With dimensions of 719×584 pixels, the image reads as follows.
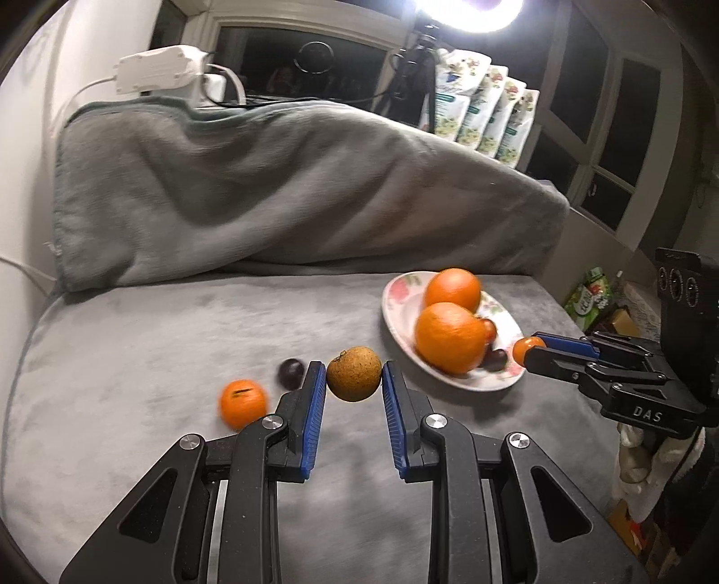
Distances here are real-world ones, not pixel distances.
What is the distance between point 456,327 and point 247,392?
0.549 ft

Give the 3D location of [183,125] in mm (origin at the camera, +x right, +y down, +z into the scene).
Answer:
(-155, -157, 178)

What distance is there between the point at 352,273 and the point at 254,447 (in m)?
0.31

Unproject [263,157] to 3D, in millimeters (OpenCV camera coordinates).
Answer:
(-87, -135, 229)

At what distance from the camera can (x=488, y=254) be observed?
42.9cm

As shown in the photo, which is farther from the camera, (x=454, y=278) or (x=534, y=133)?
(x=534, y=133)

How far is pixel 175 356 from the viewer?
198 millimetres

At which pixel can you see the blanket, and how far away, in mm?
(269, 198), 266 mm

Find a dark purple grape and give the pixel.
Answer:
(290, 373)

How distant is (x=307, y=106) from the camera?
0.749ft

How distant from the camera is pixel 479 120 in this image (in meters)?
0.44

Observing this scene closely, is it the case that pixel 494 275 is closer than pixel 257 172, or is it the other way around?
pixel 257 172

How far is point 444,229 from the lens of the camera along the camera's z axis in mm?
361

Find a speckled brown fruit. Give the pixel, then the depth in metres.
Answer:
[354, 373], 0.116 metres

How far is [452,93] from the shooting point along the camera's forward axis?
0.40 m

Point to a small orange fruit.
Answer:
[242,403]

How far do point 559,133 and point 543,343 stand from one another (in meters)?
1.76

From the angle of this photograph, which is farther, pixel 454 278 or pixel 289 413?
pixel 454 278

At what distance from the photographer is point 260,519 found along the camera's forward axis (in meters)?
0.04

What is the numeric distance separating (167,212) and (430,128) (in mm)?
372

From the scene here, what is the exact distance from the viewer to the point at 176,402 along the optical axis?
0.17 meters
